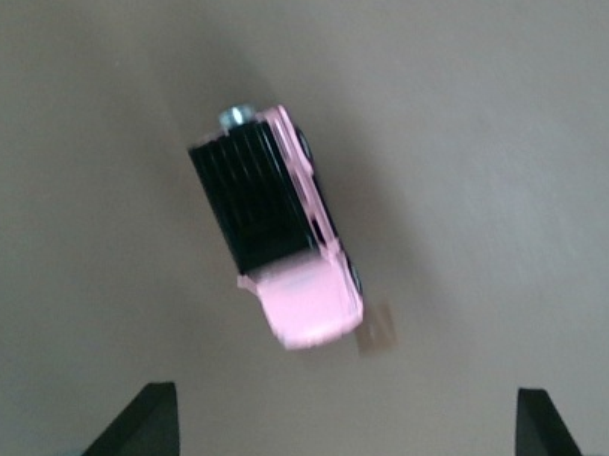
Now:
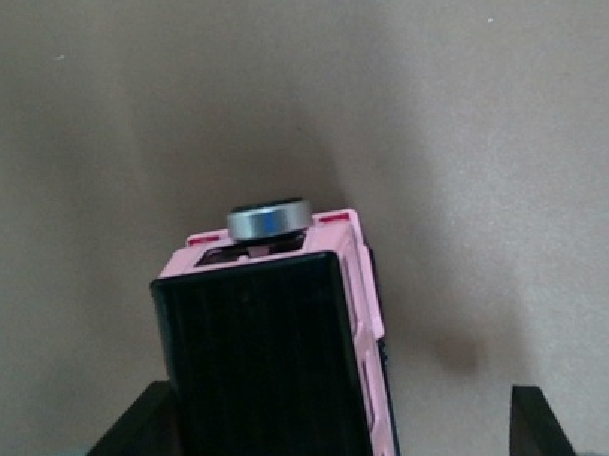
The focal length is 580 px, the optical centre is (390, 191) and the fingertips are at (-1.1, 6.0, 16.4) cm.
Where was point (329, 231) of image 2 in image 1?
[265, 115]
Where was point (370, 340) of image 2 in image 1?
[301, 168]
